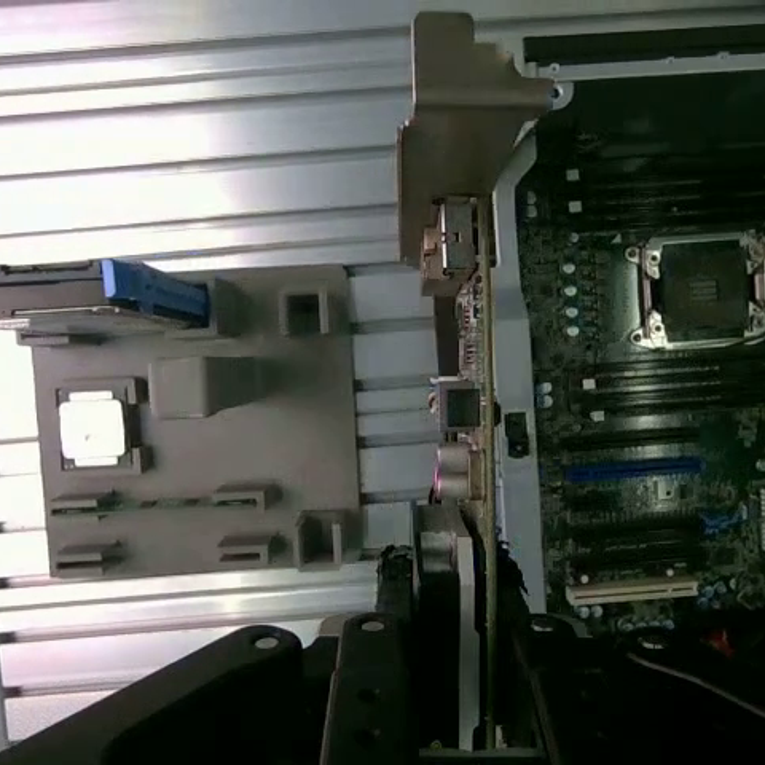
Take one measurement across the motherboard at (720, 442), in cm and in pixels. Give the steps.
True size ≈ 30.7 cm
Endpoints: (720, 155), (720, 608)
Apparent size = 608 - 155 = 453 px
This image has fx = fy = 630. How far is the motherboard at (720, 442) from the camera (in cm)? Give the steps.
Distance from the camera = focal length * true size / apparent size = 630 * 30.7 / 453 = 42.7 cm
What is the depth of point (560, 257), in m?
0.42
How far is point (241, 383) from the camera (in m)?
0.38
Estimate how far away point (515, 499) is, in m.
0.27
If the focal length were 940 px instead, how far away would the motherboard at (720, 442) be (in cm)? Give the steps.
Distance from the camera = focal length * true size / apparent size = 940 * 30.7 / 453 = 63.7 cm
